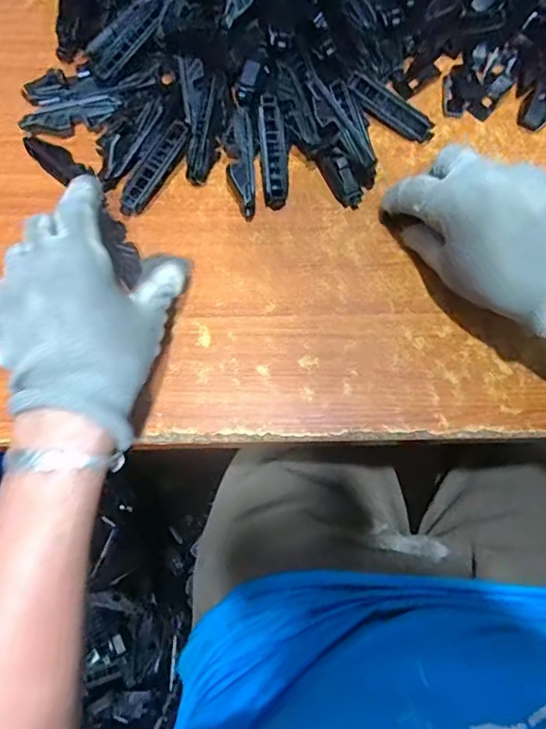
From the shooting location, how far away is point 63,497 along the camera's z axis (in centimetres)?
26.0

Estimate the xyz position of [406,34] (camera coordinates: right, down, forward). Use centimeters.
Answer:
(10.7, -26.5, 41.1)

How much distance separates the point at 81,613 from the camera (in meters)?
0.27

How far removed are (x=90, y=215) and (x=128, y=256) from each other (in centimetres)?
6.2

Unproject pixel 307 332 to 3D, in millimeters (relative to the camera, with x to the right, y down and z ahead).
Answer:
(25, -23, 362)

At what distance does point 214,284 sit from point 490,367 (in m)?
0.20

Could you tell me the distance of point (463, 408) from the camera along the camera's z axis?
34.8 cm

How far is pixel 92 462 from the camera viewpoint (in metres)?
0.27

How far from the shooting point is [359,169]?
37.5 centimetres

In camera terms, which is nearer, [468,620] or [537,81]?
[468,620]

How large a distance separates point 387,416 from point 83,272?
210 mm

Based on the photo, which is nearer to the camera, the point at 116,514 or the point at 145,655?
the point at 145,655

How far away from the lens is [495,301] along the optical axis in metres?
0.31

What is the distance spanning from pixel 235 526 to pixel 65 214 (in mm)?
275

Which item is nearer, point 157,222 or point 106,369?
point 106,369

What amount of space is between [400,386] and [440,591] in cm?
16.3

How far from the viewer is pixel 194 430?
0.34 m

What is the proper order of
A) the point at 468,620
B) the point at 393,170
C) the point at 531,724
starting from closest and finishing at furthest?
1. the point at 531,724
2. the point at 468,620
3. the point at 393,170

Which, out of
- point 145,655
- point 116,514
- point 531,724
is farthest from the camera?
point 116,514

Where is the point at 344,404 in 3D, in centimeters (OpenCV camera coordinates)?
(4.8, 2.7, 34.7)

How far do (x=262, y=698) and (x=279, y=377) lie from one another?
0.680 feet

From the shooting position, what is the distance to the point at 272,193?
15.17 inches

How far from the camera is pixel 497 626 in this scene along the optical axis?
1.141 ft
